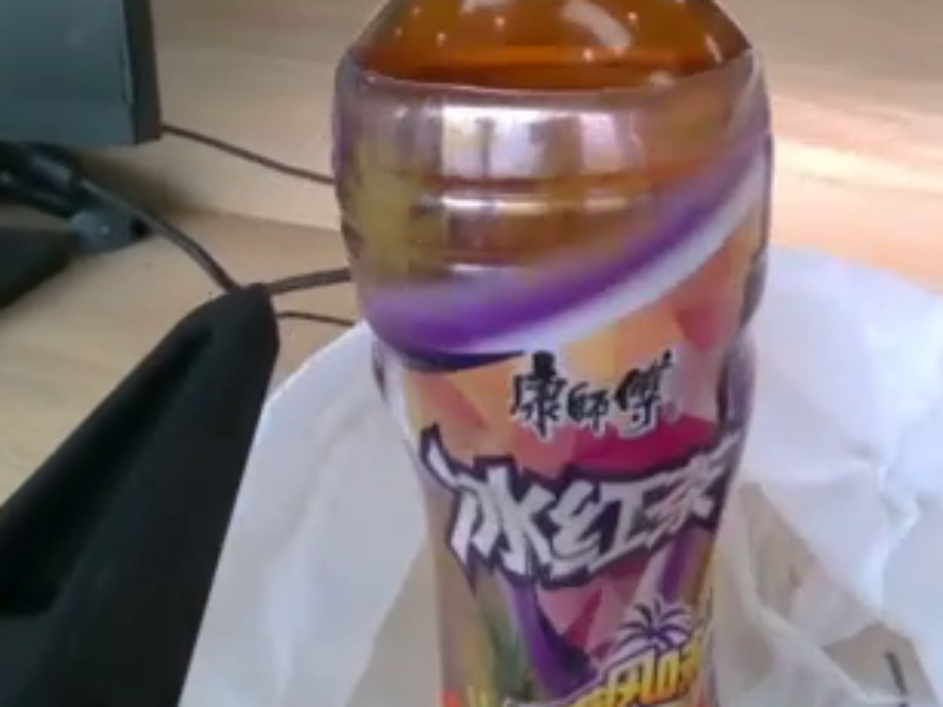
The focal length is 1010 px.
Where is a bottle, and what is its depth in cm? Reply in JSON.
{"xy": [548, 133], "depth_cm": 12.5}
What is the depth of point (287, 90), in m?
0.479
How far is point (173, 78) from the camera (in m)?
0.500
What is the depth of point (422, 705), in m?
0.252
